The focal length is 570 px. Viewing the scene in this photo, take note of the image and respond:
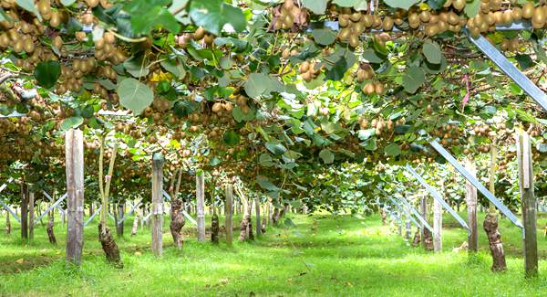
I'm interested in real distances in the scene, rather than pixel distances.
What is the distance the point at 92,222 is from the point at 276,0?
40.9m

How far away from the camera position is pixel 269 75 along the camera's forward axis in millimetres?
3094

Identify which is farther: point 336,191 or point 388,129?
point 336,191

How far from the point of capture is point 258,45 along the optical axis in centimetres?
301

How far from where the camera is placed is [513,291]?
1007 centimetres

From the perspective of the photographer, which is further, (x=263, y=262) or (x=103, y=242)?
(x=263, y=262)

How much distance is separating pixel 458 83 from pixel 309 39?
1.92 metres

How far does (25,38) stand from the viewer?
7.43ft

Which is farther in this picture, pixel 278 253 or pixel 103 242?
pixel 278 253

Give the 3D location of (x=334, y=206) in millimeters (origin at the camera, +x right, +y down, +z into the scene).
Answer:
(2137, 2025, 20250)

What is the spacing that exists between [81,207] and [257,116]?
695cm

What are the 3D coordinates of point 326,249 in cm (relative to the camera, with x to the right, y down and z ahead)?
(198, 375, 2131)

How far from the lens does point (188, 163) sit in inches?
521

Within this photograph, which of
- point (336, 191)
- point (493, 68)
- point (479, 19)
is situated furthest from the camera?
point (336, 191)

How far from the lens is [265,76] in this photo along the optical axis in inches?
119

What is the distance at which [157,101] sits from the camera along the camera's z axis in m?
3.75

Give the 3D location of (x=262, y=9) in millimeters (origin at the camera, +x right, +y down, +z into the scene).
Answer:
(-48, -586, 2430)

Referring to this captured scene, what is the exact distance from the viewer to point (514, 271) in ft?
41.7

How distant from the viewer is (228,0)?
251 cm

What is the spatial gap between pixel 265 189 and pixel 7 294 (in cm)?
636

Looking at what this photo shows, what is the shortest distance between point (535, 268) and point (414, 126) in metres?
7.17

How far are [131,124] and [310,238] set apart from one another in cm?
2276

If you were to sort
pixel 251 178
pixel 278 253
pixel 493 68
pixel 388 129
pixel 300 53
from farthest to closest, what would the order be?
pixel 278 253 → pixel 251 178 → pixel 388 129 → pixel 493 68 → pixel 300 53
